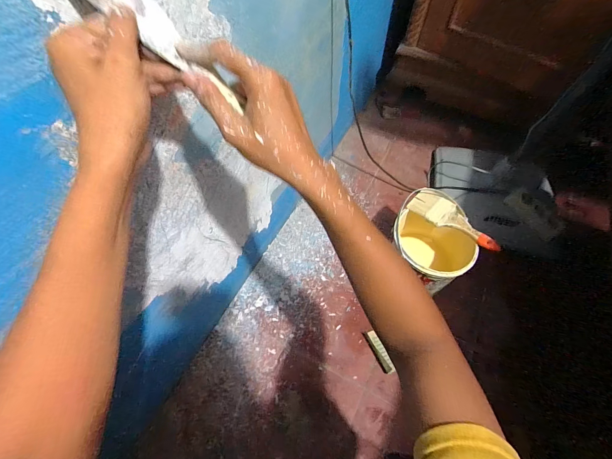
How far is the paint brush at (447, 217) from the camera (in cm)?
67.6
